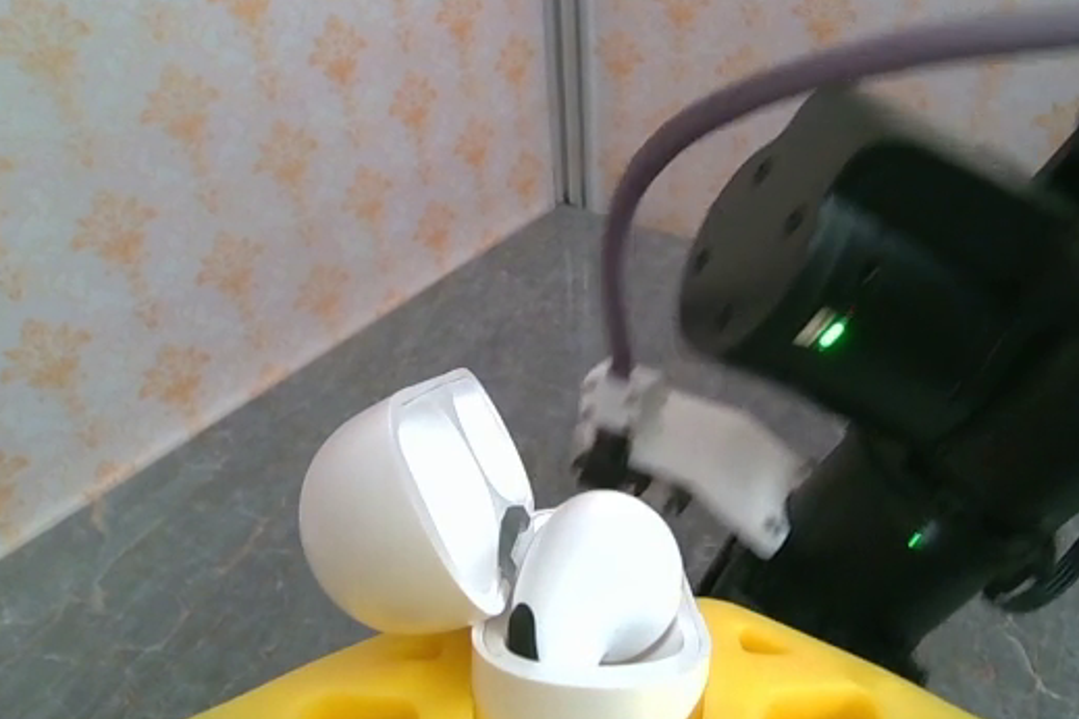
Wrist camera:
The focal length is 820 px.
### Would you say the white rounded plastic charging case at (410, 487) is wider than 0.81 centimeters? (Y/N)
Y

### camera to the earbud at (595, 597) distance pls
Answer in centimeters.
Roughly 7 centimeters

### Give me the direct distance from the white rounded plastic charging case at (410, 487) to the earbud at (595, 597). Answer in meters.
Roughly 0.02 meters

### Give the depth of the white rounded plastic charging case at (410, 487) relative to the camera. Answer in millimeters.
Roughly 64 millimeters

